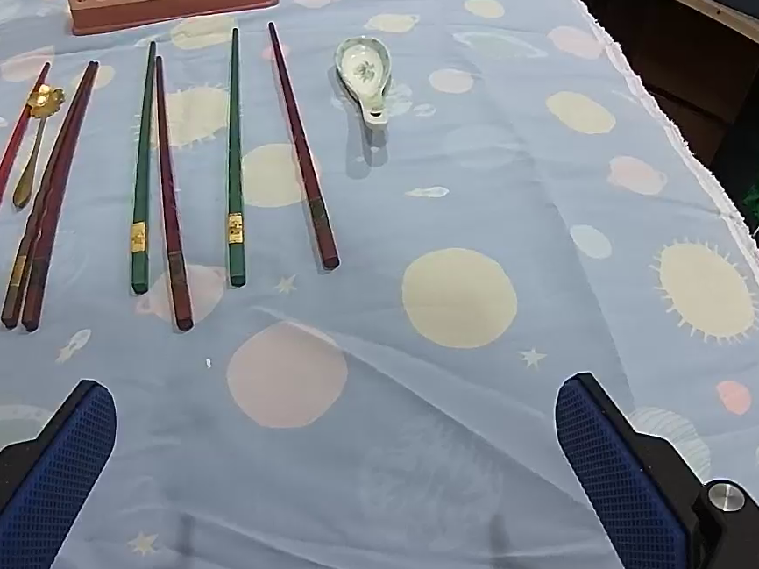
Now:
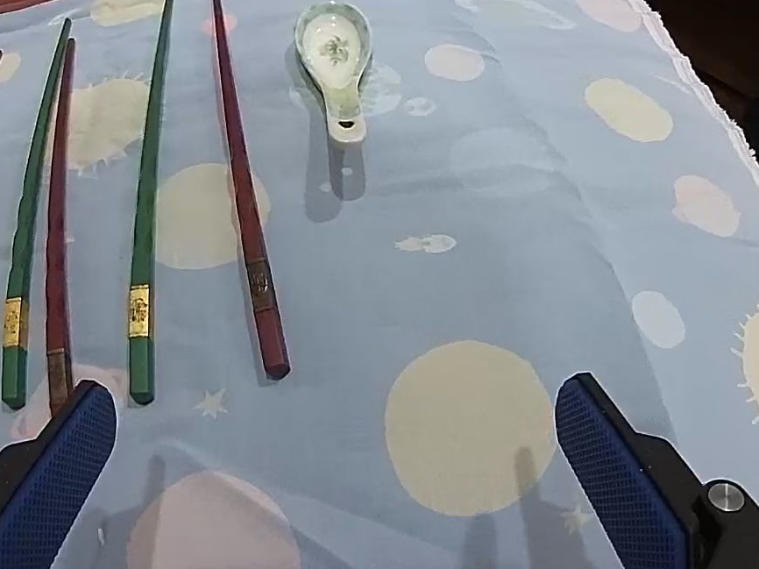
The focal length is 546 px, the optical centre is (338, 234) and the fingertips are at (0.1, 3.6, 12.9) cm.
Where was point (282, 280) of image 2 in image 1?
[332, 212]
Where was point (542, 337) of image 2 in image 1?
[507, 249]
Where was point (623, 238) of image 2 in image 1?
[567, 192]
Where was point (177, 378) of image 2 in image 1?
[260, 271]
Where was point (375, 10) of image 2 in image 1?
[394, 44]
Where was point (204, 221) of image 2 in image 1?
[274, 180]
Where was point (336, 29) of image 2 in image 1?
[365, 56]
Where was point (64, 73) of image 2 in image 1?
[157, 80]
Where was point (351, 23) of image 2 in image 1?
[376, 52]
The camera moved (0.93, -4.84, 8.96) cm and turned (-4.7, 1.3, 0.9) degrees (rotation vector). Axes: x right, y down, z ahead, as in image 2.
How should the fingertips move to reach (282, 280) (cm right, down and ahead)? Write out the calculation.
Same point in image 1: (332, 212)
Lens distortion: small
Corrected for the turn = (332, 212) rotated by (4.7, -1.3, -0.9) degrees = (319, 167)
Disparity in y = 167 - 280 = -113 px
Pixels from centre = 167 - 234 = -67 px
Depth = (focal length * move down - pixels from centre * move ahead) / disparity = (546 * (-4.84) - (-67) * 8.96) / (-113) = (-2642.64 - (-600.32)) / (-113) = -2042.32 / (-113) = 18.1 cm
Right of the camera = (x - centre x) * depth / focal length = (282 - 338) * 18.1 / 546 = -1.9 cm
Down from the camera = (y - centre y) * depth / focal length = (280 - 234) * 18.1 / 546 = 1.5 cm
Offset = (right, down, depth) - fingertips = (-1.9, 1.5, 18.1) - (0.1, 3.6, 12.9) = (-2.0, -2.1, 5.2) cm
Would the fingertips close on that exact spot? no
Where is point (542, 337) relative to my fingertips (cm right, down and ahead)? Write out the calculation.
Same point in image 1: (507, 249)
Lens distortion: small
Corrected for the turn = (507, 249) rotated by (4.7, -1.3, -0.9) degrees = (494, 202)
Disparity in y = 202 - 337 = -135 px
Pixels from centre = 202 - 234 = -32 px
Depth = (focal length * move down - pixels from centre * move ahead) / disparity = (546 * (-4.84) - (-32) * 8.96) / (-135) = (-2642.64 - (-286.72)) / (-135) = -2355.92 / (-135) = 17.5 cm
Right of the camera ~ 6.9 cm
Down from the camera ~ 3.5 cm
Offset = (right, down, depth) - fingertips = (6.9, 3.5, 17.5) - (0.1, 3.6, 12.9) = (6.8, -0.1, 4.6) cm
Would the fingertips close on that exact spot? no
